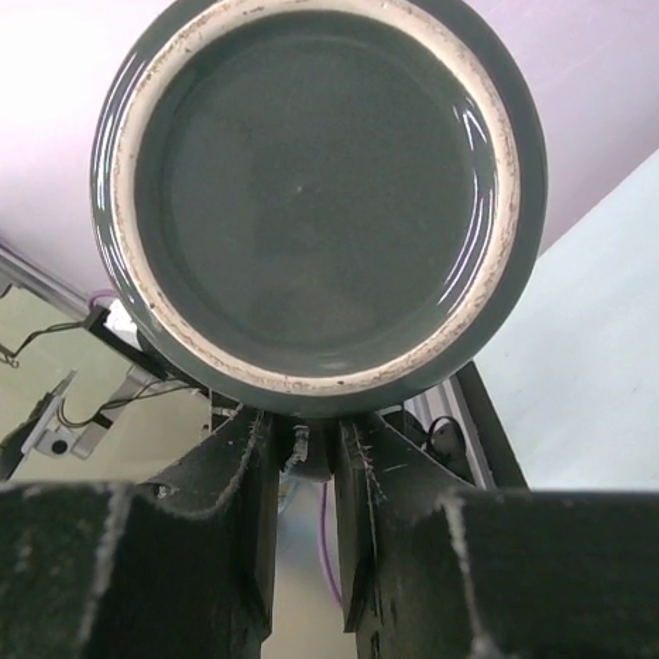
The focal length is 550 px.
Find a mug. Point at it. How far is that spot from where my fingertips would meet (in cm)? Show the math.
Where the fingertips would meet: pixel (308, 386), depth ≈ 14.9 cm
Mug: pixel (321, 172), depth ≈ 10.5 cm
Ahead = object depth - fingertip depth = 10.5 - 14.9 = -4.4 cm
Right of the fingertips ≈ 0.3 cm
Down from the fingertips ≈ -4.5 cm
Total distance = √(ahead² + right² + down²) = √((-4.4)² + 0.3² + (-4.5)²) = 6.3 cm
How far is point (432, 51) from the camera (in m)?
0.098
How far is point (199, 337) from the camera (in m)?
0.106
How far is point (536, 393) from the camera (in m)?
0.573
